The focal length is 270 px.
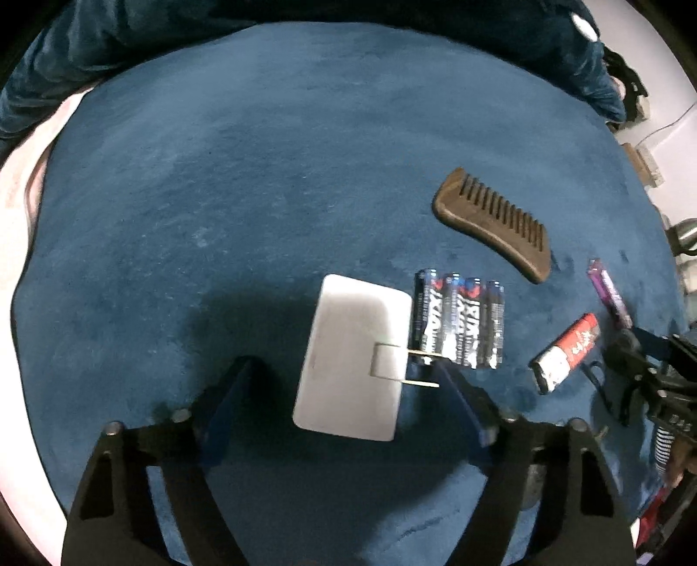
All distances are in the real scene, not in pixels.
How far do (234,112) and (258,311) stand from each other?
0.155 m

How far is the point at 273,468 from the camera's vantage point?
3.74 inches

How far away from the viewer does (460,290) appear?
0.410 ft

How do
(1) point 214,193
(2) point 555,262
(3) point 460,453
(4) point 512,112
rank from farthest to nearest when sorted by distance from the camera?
(4) point 512,112 > (2) point 555,262 > (1) point 214,193 > (3) point 460,453

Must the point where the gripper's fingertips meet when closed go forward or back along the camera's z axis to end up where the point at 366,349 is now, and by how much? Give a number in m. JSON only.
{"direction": "back", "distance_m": 0.028}

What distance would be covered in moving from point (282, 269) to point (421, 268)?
0.070 metres

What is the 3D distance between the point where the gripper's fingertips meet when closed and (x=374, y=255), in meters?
0.055

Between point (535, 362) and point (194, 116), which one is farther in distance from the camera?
point (194, 116)

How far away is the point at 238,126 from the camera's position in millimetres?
151

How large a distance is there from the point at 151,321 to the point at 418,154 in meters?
0.189

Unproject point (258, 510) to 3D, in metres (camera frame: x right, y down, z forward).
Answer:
(-0.040, 0.100, 0.087)

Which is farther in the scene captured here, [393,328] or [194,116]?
[194,116]

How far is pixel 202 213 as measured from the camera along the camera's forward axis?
127 mm

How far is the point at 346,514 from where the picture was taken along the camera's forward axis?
0.091 metres

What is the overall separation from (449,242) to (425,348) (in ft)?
0.214

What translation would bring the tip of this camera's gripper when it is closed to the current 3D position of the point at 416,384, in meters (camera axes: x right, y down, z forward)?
(0.032, 0.008, -0.017)

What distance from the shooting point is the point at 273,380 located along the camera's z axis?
0.355ft

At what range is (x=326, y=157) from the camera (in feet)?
0.490

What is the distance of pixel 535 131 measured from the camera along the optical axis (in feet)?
0.680

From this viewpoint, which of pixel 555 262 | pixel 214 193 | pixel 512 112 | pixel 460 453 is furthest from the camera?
pixel 512 112

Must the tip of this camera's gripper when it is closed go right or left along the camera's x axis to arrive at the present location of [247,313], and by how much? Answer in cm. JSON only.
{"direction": "left", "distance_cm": 4.5}

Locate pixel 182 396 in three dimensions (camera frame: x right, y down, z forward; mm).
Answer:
(-74, 48, 98)

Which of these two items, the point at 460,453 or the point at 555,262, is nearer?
the point at 460,453

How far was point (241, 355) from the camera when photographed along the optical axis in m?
0.109

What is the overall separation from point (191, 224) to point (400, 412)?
0.142 meters

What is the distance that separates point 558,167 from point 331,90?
0.238 metres

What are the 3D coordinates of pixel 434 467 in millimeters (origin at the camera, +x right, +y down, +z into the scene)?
(42, 85, 104)
